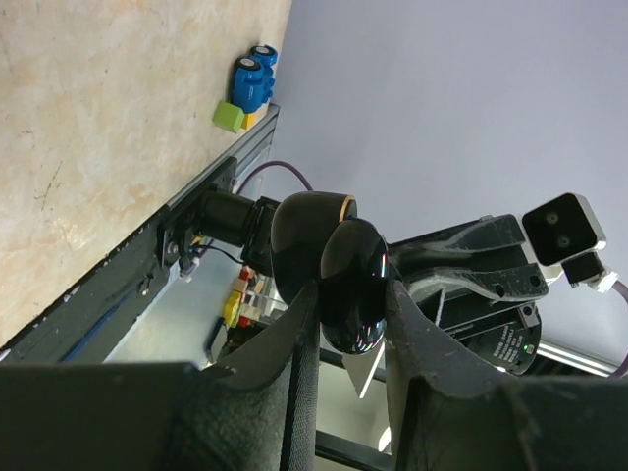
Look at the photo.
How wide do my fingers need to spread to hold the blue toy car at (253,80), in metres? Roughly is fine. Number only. 0.05
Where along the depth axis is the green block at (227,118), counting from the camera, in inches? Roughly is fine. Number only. 19
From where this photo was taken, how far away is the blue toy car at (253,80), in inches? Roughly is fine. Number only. 19
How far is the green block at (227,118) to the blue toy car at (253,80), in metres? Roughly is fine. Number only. 0.05
